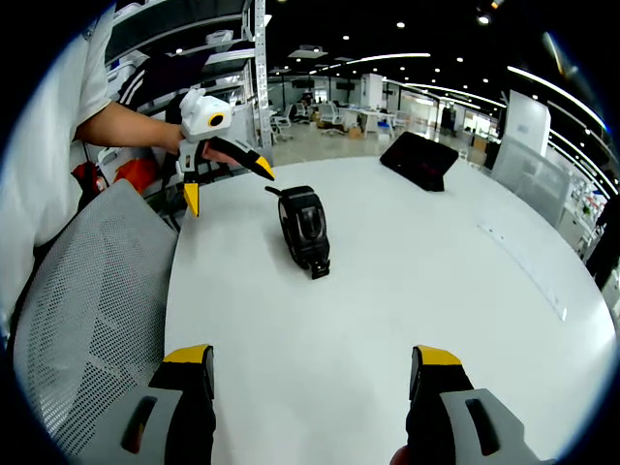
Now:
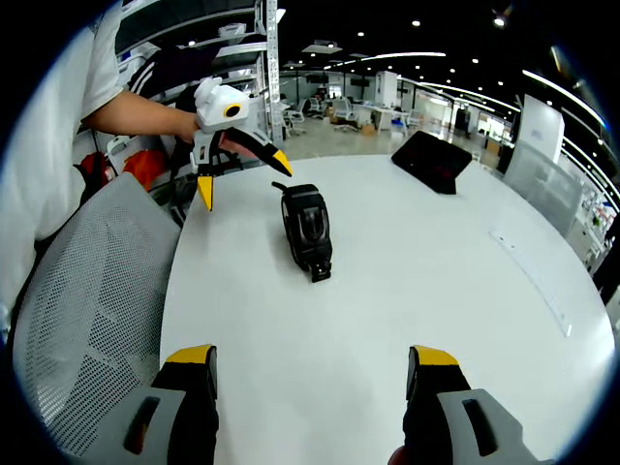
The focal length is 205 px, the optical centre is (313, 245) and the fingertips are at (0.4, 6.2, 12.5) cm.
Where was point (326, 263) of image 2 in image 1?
[324, 260]
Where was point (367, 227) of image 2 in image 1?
[361, 225]
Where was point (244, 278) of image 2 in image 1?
[244, 278]
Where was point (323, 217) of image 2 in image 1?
[320, 216]
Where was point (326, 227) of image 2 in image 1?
[324, 225]
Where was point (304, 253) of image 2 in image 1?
[303, 251]
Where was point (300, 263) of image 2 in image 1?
[299, 262]
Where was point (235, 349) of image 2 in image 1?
[233, 350]
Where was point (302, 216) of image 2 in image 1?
[301, 215]
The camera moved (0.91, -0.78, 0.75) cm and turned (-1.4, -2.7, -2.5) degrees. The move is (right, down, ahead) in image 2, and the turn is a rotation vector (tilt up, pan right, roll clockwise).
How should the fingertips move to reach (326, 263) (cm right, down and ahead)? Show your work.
Match in image 1: (324, 260)
Lens distortion: small
Corrected for the turn = (324, 260) rotated by (1.4, 2.7, 2.5) degrees = (333, 256)
Shift in x = 333 − 326 = 7 px, too small to triangulate
Depth ≈ 24.1 cm
Right of the camera = (x − centre x) × depth ÷ focal length = (326 − 313) × 24.1 ÷ 205 = 1.5 cm
Down from the camera = (y − centre y) × depth ÷ focal length = (263 − 245) × 24.1 ÷ 205 = 2.1 cm
From the fingertips = (right, down, depth) − fingertips = (1.5, 2.1, 24.1) − (0.4, 6.2, 12.5) = (1.1, -4.1, 11.6) cm
Between the fingers? no
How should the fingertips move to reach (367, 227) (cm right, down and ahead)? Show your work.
Match in image 1: (361, 225)
Lens distortion: small
Corrected for the turn = (361, 225) rotated by (1.4, 2.7, 2.5) degrees = (372, 222)
Shift in x = 372 − 367 = 5 px, too small to triangulate
Depth ≈ 31.9 cm
Right of the camera ≈ 8.6 cm
Down from the camera ≈ -2.9 cm
From the fingertips = (right, down, depth) − fingertips = (8.6, -2.9, 31.9) − (0.4, 6.2, 12.5) = (8.2, -9.1, 19.4) cm
Between the fingers? no
